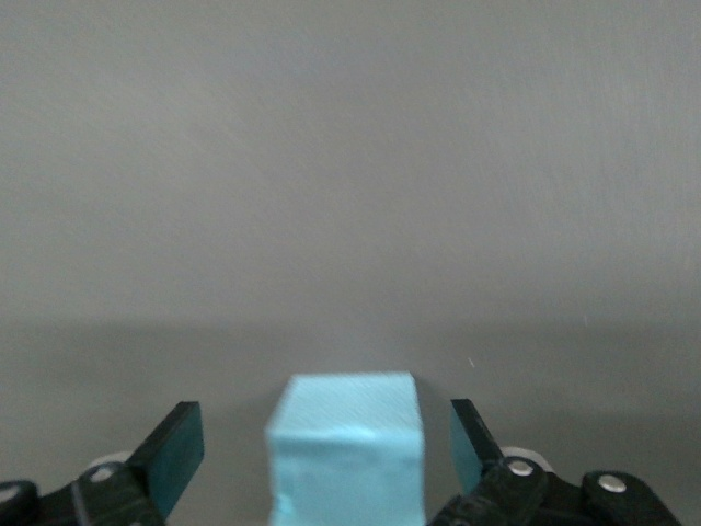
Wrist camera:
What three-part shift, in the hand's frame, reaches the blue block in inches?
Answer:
It needs 0.3 inches right, 0.2 inches down and 0.3 inches back.
